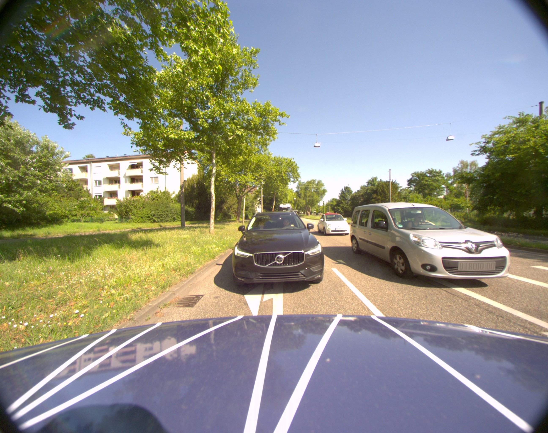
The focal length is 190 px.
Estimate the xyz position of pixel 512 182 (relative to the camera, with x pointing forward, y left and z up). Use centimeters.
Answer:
(1518, -1871, 285)

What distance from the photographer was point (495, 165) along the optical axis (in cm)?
1506

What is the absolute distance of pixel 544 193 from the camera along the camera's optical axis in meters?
14.3

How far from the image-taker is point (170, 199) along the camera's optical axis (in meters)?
31.6

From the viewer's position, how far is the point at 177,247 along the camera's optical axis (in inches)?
348

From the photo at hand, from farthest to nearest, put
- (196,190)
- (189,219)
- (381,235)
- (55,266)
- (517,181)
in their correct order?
(196,190), (189,219), (517,181), (55,266), (381,235)

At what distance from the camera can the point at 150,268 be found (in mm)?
5340

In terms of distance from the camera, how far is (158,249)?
8162 millimetres

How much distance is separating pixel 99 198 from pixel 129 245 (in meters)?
39.8

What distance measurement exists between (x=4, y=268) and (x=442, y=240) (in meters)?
11.8

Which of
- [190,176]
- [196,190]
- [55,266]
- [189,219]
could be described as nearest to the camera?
[55,266]

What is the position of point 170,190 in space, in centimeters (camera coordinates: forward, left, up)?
(3652, 1991, 530)

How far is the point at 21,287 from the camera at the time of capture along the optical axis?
13.2 feet

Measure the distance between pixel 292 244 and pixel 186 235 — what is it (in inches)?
419

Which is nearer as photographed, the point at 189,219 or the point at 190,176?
the point at 189,219

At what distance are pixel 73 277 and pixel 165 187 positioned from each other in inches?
1207

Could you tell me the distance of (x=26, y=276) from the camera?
4.68m

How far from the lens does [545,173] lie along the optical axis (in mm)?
12106

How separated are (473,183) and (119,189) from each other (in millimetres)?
52940

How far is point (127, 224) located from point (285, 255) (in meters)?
27.7

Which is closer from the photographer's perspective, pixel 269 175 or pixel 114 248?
pixel 114 248

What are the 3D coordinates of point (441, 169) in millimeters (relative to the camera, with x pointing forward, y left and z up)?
(48679, -42034, 12539)

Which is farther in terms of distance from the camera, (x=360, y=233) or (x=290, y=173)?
(x=290, y=173)
